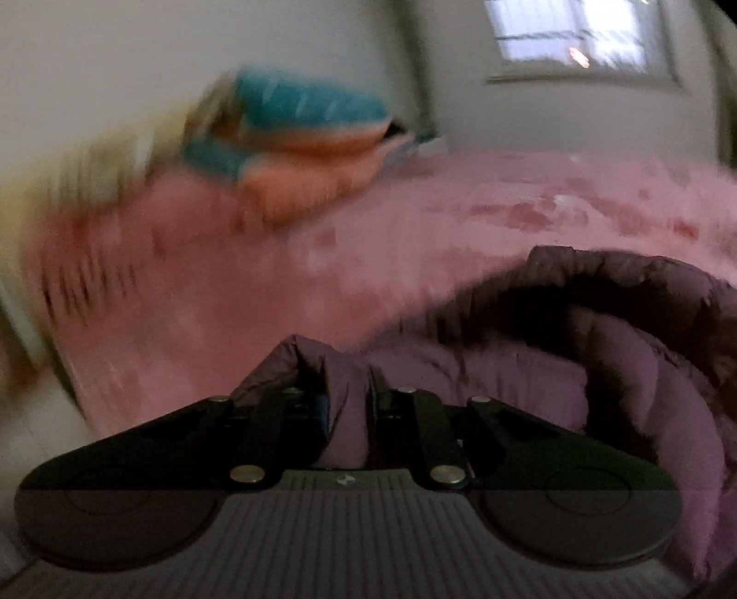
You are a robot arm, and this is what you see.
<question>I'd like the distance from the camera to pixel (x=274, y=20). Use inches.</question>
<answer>~49.8 in</answer>
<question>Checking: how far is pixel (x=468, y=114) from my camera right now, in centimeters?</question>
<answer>~212.6 cm</answer>
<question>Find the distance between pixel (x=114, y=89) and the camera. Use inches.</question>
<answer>~31.9 in</answer>
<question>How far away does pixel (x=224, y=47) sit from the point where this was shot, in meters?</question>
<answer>~1.124 m</answer>
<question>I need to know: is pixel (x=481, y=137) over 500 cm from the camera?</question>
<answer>no</answer>
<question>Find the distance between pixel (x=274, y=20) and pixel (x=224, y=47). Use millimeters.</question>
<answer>~381 mm</answer>
